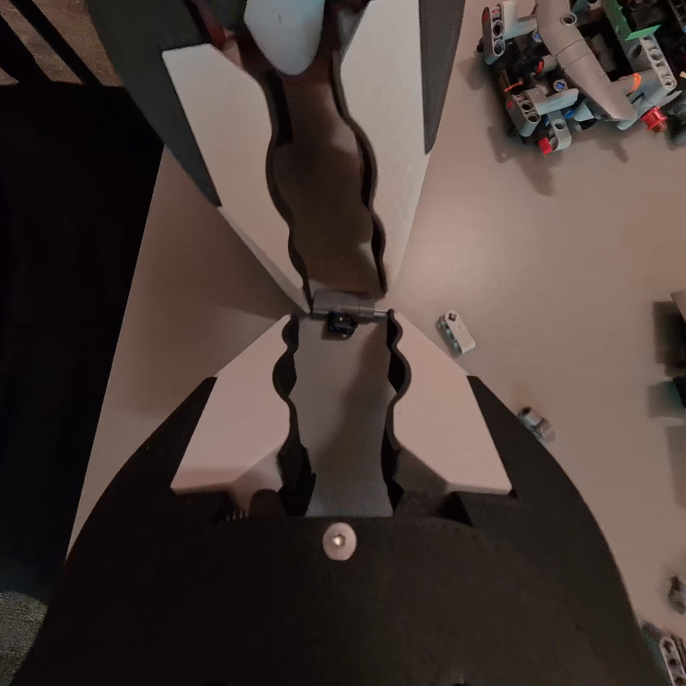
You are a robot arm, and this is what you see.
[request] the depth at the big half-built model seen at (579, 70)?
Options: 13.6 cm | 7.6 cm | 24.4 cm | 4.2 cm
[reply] 13.6 cm
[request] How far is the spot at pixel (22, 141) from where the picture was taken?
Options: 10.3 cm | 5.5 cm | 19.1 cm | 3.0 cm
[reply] 19.1 cm
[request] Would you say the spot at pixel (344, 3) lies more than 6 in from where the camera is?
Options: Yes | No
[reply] No
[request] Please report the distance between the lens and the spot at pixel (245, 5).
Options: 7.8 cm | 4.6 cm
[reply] 7.8 cm
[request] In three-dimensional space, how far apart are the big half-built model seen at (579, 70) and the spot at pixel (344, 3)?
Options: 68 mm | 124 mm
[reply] 124 mm
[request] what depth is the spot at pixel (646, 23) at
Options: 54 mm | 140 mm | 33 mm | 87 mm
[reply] 140 mm
